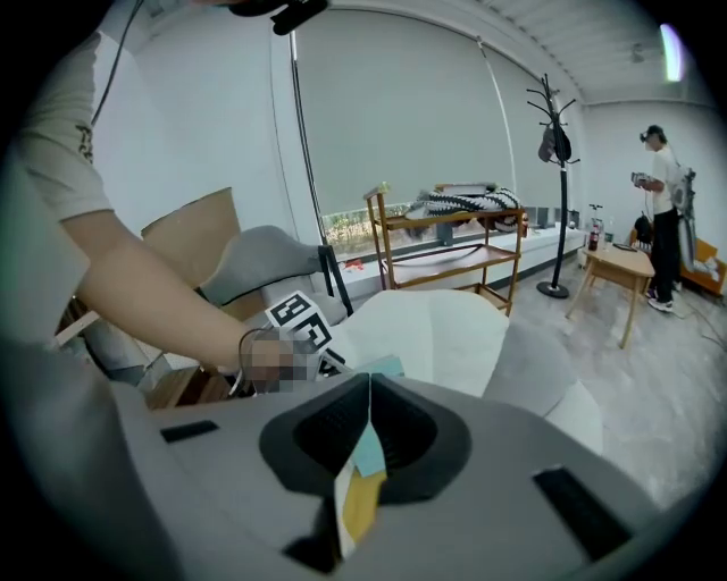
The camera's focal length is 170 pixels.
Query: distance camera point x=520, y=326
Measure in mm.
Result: The camera is 396 mm from point x=520, y=326.
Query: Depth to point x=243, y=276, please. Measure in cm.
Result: About 63.7 cm.
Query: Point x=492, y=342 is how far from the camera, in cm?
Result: Maybe 41.0 cm.
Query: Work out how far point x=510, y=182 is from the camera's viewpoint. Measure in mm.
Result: About 1141 mm from the camera.
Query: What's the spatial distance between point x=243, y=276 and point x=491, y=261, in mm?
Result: About 1080 mm, straight-line.
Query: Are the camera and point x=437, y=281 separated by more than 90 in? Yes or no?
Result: No.
